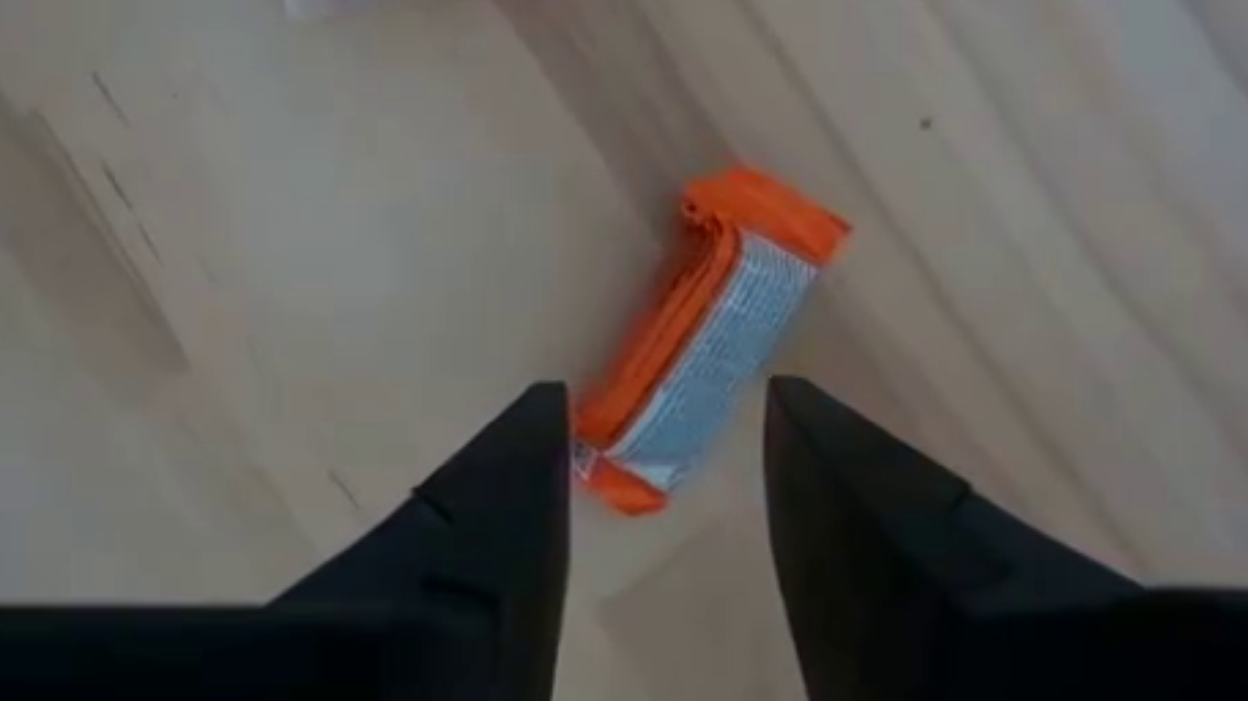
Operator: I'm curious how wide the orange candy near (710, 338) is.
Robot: 3.1 cm wide.
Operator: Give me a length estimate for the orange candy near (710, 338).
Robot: Around 8.4 cm, longest side.
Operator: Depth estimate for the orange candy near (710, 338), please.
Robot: 20.3 cm.
